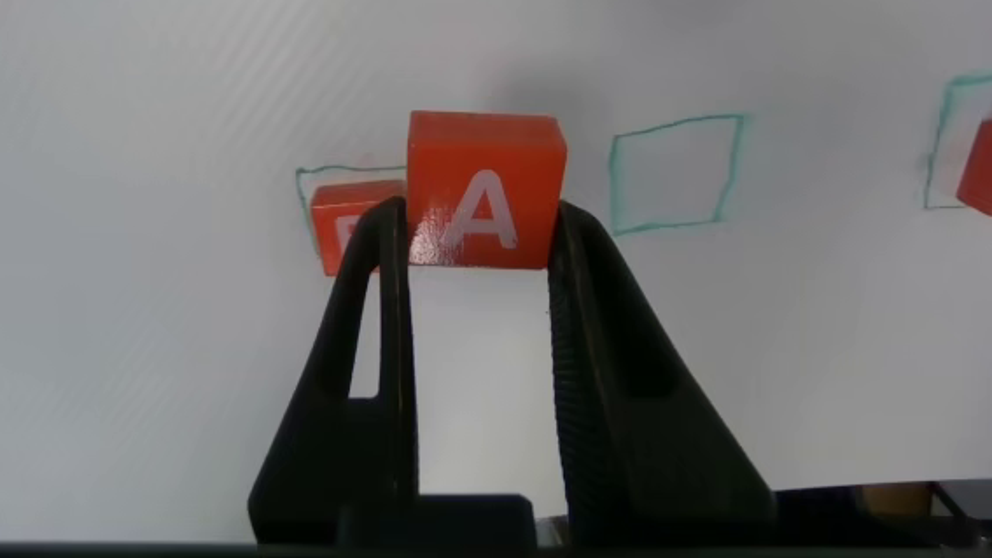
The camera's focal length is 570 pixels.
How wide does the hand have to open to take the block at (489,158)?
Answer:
30 mm.
